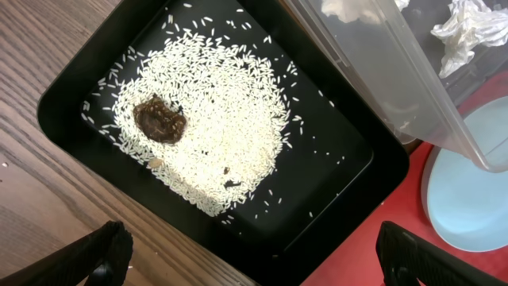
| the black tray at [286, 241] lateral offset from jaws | right by 1.4 in |
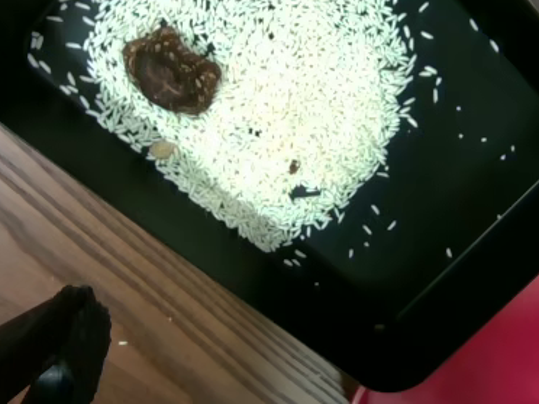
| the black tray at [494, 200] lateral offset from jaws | right by 3.7 in |
